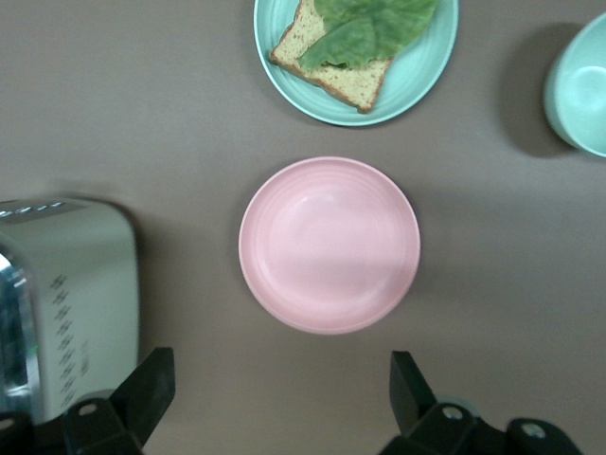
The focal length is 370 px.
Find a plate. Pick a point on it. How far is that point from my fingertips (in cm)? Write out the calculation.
Where the fingertips would meet: pixel (282, 370), depth ≈ 16.4 cm
Plate: pixel (329, 245), depth ≈ 42.5 cm
Forward = object depth − fingertip depth = 42.5 − 16.4 = 26.1 cm
Right of the fingertips ≈ 3.7 cm
Down from the fingertips ≈ -4.6 cm
Straight-line distance = √(forward² + right² + down²) = √(26.1² + 3.7² + (-4.6)²) = 26.8 cm
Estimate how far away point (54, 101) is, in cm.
40.4
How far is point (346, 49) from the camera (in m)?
0.352
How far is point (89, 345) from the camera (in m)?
0.338
